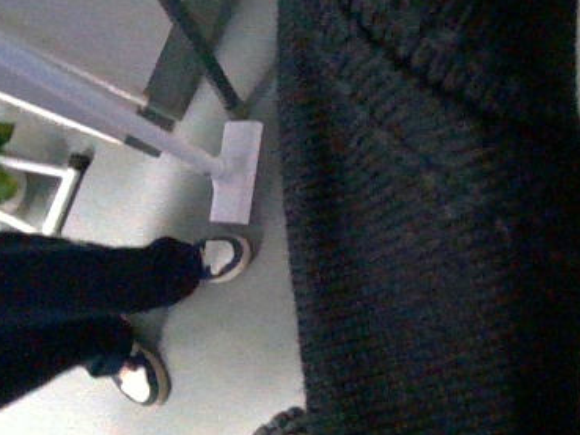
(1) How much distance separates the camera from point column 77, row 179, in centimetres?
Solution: 152.5 centimetres.
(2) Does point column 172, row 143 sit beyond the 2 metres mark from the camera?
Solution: No.
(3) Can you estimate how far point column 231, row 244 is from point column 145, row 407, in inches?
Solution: 15.5 inches.
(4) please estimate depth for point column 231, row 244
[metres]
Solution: 1.301 metres.
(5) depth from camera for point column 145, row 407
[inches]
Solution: 53.3 inches.
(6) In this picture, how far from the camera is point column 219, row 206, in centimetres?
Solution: 131.7 centimetres.
